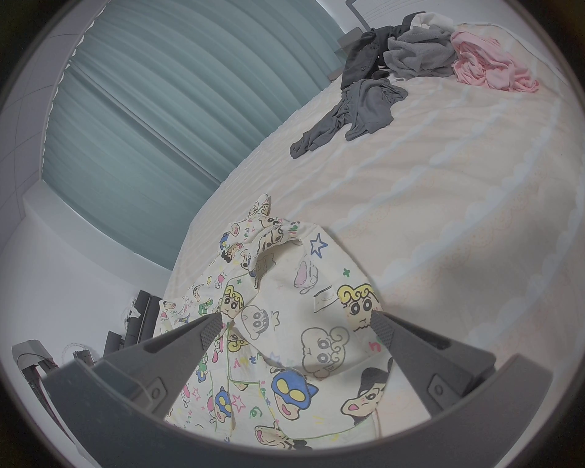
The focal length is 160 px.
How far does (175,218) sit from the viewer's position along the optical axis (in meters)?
1.545

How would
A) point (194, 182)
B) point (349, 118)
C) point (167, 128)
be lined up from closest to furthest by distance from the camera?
point (349, 118) → point (167, 128) → point (194, 182)

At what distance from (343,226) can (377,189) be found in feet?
0.200

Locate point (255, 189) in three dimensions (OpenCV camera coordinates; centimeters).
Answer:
(-11.3, -13.7, 47.4)

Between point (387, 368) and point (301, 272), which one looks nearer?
point (387, 368)

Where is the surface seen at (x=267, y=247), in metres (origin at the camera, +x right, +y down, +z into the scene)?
(-0.030, 0.016, 0.190)

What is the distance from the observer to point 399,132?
192mm

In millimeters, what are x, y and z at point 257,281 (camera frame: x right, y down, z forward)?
(-48, 64, 210)

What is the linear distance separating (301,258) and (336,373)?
0.416 feet

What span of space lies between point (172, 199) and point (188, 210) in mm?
207

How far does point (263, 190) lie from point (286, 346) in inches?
14.76

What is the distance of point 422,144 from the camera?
0.495 feet

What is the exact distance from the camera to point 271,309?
0.163 meters

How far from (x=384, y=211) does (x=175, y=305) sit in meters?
0.584

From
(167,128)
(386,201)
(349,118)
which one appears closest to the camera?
(386,201)

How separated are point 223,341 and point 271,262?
5.63 inches

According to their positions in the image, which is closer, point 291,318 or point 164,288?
point 291,318

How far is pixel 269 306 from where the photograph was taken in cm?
16.7

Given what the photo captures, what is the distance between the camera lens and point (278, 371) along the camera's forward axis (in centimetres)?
11.0

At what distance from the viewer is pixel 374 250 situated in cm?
13.9

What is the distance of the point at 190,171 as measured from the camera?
4.126ft

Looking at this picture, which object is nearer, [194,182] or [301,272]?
[301,272]

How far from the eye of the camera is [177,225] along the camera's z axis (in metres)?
1.608
